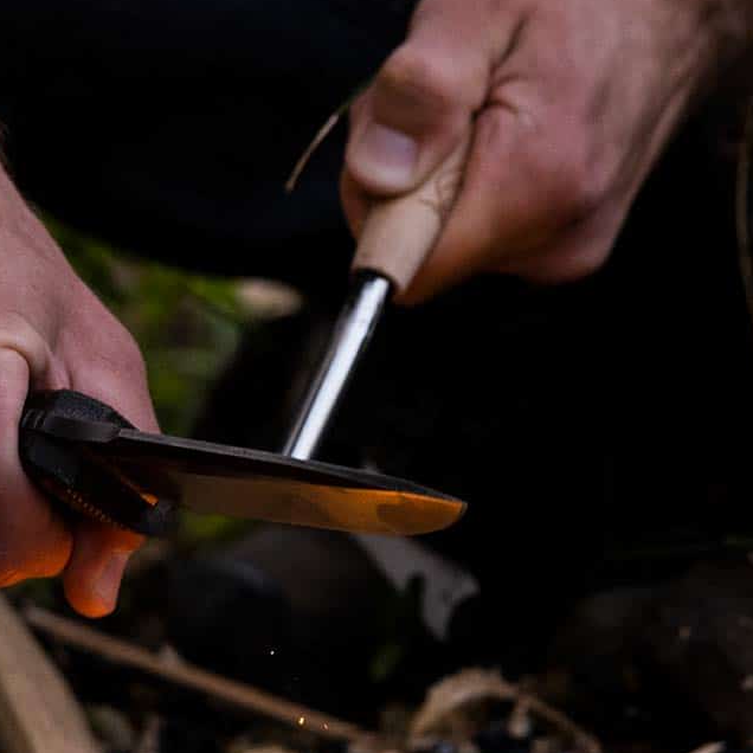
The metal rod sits fifty centimetres from the camera.
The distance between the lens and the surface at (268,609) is sixty-eight centimetres.
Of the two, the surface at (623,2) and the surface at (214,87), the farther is the surface at (214,87).
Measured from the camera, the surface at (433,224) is fifty-one centimetres away.
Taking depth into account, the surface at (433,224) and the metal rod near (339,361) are five centimetres apart.
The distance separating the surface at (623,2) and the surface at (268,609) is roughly twenty-four centimetres.
